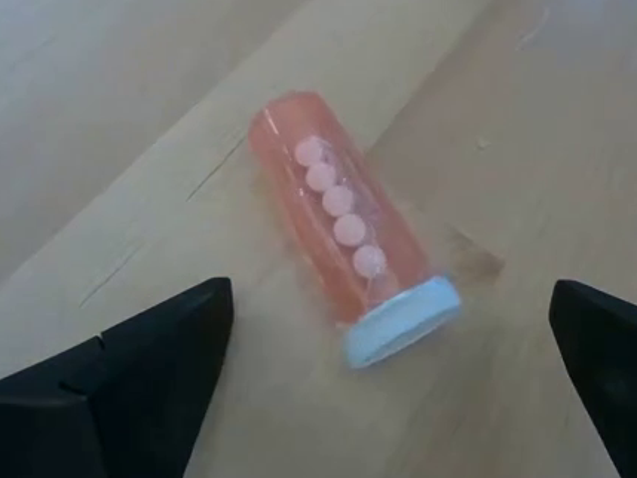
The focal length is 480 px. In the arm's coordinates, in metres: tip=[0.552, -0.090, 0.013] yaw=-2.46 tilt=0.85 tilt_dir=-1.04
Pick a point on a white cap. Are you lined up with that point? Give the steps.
White cap: pixel (398, 322)
Spot straight below the gripper: (391, 308)
Offset right in the picture ≈ 0.001 m
Offset up in the picture ≈ -0.005 m
Picture right, in the arm's axes = (cos(yaw), sin(yaw)) = (cos(-2.46), sin(-2.46)) = (-0.777, -0.630)
Picture up, in the arm's axes = (-sin(yaw), cos(yaw)) = (0.630, -0.777)
Move = offset right × picture right + offset up × picture up = 0.001 × (-0.777, -0.630) + (-0.005) × (0.630, -0.777) = (-0.004, 0.003) m
Target = tip + move = (0.552, -0.090) + (-0.004, 0.003) = (0.548, -0.087) m
Length of the move = √((-0.004)² + 0.003²) = 0.005 m
Lined up (within 0.02 m)? 0.005 < 0.02, so yes
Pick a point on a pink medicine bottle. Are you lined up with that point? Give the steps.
Pink medicine bottle: pixel (343, 242)
Spot straight below the gripper: (391, 308)
Offset right in the picture ≈ -0.010 m
Offset up in the picture ≈ 0.017 m
Picture right, in the arm's axes = (cos(yaw), sin(yaw)) = (cos(-2.46), sin(-2.46)) = (-0.777, -0.630)
Picture up, in the arm's axes = (-sin(yaw), cos(yaw)) = (0.630, -0.777)
Move = offset right × picture right + offset up × picture up = -0.010 × (-0.777, -0.630) + 0.017 × (0.630, -0.777) = (0.018, -0.007) m
Target = tip + move = (0.552, -0.090) + (0.018, -0.007) = (0.570, -0.097) m
Length of the move = √(0.018² + (-0.007)²) = 0.019 m
Lined up (within 0.02 m)? 0.019 < 0.02, so yes
